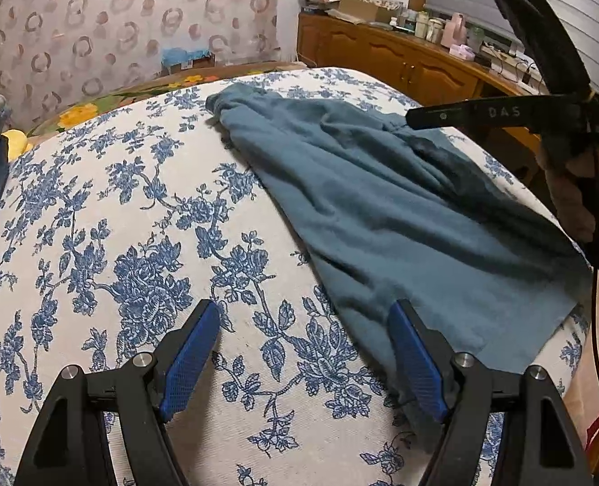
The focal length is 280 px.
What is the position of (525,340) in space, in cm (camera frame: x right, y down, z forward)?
(12.8, 5.6, 11.2)

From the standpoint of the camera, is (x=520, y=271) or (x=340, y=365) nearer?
(x=340, y=365)

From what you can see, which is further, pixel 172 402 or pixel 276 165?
pixel 276 165

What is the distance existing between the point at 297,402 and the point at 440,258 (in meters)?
0.110

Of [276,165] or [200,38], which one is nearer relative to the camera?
[276,165]

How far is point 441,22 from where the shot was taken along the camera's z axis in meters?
1.069

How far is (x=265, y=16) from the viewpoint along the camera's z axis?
57.61 inches

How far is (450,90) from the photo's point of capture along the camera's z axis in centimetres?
98.9

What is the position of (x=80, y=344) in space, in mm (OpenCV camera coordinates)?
(-114, 54, 105)

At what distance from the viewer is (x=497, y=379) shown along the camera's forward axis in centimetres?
6.3

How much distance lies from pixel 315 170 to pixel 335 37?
178.6cm

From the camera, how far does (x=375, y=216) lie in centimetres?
15.8

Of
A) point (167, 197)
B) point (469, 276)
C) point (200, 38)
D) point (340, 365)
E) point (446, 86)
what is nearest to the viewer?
point (340, 365)

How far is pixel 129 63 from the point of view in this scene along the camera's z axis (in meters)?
1.285

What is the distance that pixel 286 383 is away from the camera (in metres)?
0.110

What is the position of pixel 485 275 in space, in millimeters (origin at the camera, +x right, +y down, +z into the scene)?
(113, 21, 142)

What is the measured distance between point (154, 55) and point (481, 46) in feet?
6.555

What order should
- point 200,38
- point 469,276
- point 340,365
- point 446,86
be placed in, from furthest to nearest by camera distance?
point 200,38
point 446,86
point 469,276
point 340,365

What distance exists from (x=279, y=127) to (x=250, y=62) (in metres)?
1.937

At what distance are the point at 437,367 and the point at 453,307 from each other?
0.069 meters

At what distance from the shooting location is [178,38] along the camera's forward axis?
4.377ft

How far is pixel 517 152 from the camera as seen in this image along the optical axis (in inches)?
35.59

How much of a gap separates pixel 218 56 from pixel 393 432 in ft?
6.869
